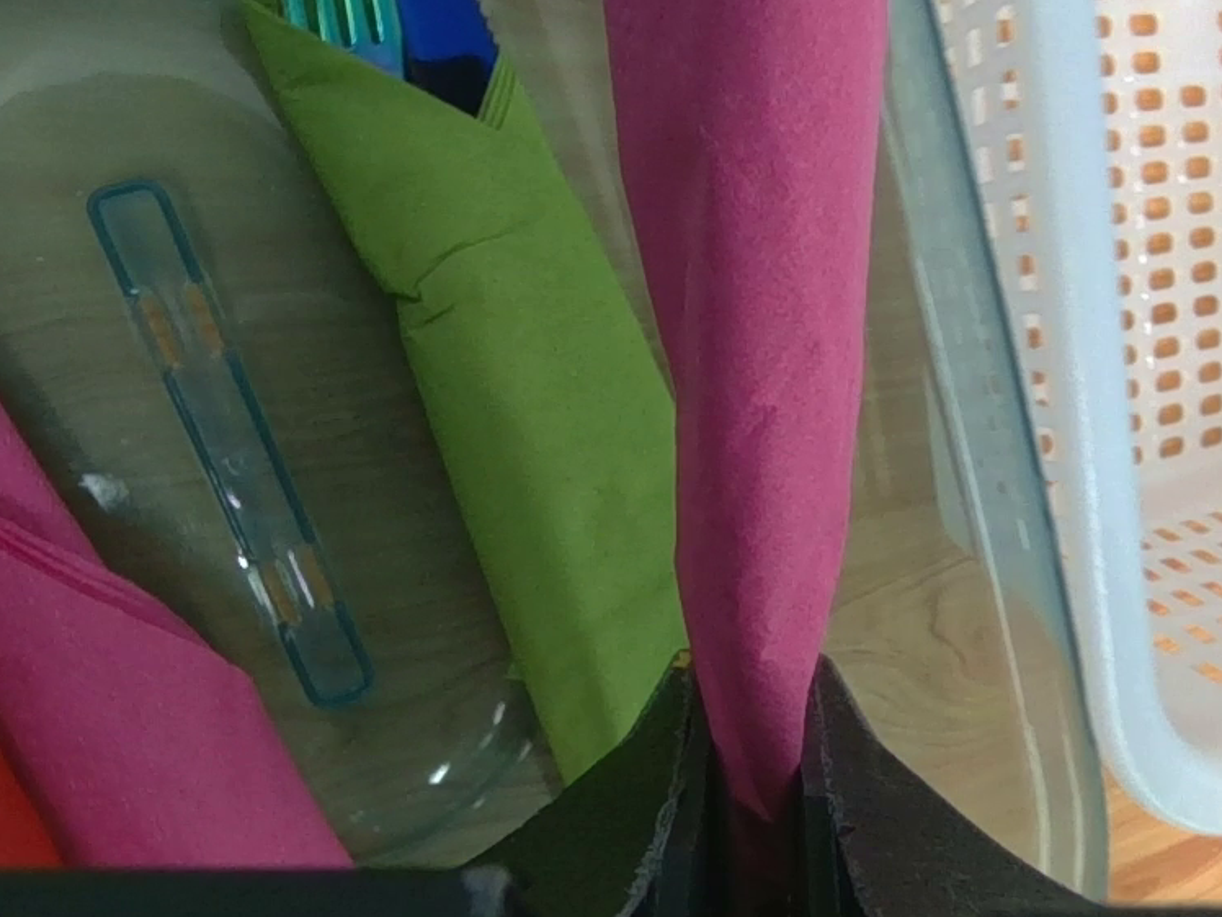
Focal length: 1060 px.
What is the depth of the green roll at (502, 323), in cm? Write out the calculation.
Actual span ≈ 4.5 cm
Endpoints: (408, 363), (618, 276)
Span in the image = √((618 - 408)² + (363 - 276)²) = 227 px
Distance from the camera = focal length × actual span / span in the image = 1060 × 4.5 / 227 = 21.0 cm
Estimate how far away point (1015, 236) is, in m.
0.166
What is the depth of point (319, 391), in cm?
20.9
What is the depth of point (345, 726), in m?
0.222
